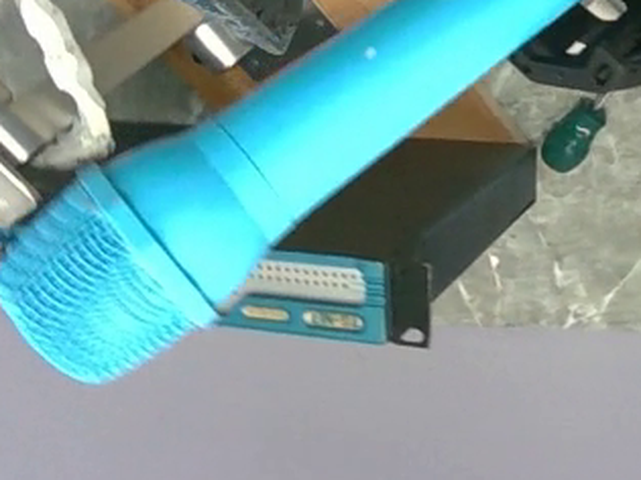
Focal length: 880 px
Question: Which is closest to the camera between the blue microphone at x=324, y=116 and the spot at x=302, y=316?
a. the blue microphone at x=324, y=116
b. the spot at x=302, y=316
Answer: a. the blue microphone at x=324, y=116

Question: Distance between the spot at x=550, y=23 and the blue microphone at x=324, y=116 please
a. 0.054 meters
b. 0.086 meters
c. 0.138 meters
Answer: b. 0.086 meters

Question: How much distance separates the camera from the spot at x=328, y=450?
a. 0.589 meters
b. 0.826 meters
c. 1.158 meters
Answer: b. 0.826 meters

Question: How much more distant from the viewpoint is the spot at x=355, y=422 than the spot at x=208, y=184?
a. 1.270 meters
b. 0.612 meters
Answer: b. 0.612 meters

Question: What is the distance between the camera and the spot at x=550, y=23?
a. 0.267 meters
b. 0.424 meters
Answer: a. 0.267 meters

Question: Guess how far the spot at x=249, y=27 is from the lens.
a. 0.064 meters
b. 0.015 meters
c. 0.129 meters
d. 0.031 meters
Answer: c. 0.129 meters

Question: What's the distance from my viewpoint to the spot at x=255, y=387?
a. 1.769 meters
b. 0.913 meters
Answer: b. 0.913 meters

